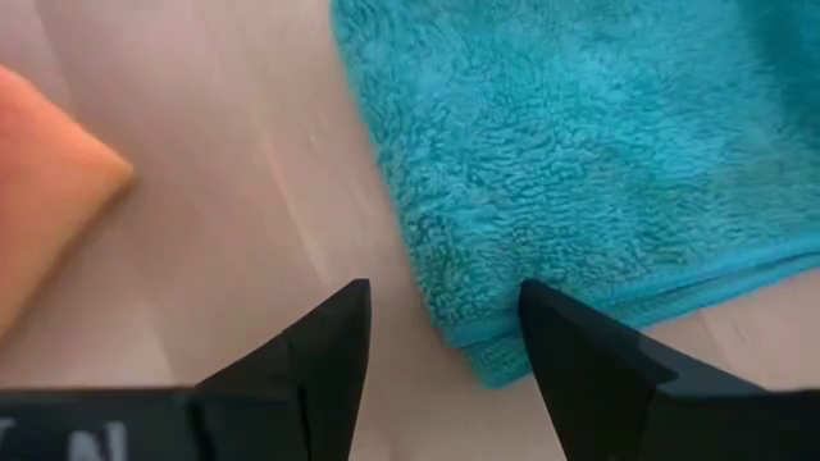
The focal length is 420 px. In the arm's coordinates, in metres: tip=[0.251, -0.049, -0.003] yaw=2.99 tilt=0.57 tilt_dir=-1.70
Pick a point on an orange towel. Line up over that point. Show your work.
Orange towel: pixel (64, 173)
Spot straight below the gripper: (446, 303)
Offset right in the picture ≈ -0.103 m
Offset up in the picture ≈ 0.034 m
Picture right, in the arm's axes = (cos(yaw), sin(yaw)) = (cos(2.99), sin(2.99)) = (-0.989, 0.151)
Picture up, in the arm's axes = (-sin(yaw), cos(yaw)) = (-0.151, -0.989)
Move = offset right * picture right + offset up * picture up = -0.103 * (-0.989, 0.151) + 0.034 * (-0.151, -0.989) = (0.097, -0.049) m
Goal = tip + move = (0.251, -0.049) + (0.097, -0.049) = (0.348, -0.098) m
Length of the move = sqrt(0.097^2 + (-0.049)^2) = 0.109 m
Already lined up (within 0.02 m)? 0.109 >= 0.02, so no
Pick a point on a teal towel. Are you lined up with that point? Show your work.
Teal towel: pixel (596, 126)
Spot straight below the gripper: (446, 303)
Offset right in the picture ≈ 0.045 m
Offset up in the picture ≈ 0.050 m
Picture right, in the arm's axes = (cos(yaw), sin(yaw)) = (cos(2.99), sin(2.99)) = (-0.989, 0.151)
Picture up, in the arm's axes = (-sin(yaw), cos(yaw)) = (-0.151, -0.989)
Move = offset right * picture right + offset up * picture up = 0.045 * (-0.989, 0.151) + 0.050 * (-0.151, -0.989) = (-0.052, -0.043) m
Goal = tip + move = (0.251, -0.049) + (-0.052, -0.043) = (0.199, -0.092) m
Length of the move = sqrt((-0.052)^2 + (-0.043)^2) = 0.067 m
Lined up (within 0.02 m)? 0.067 >= 0.02, so no
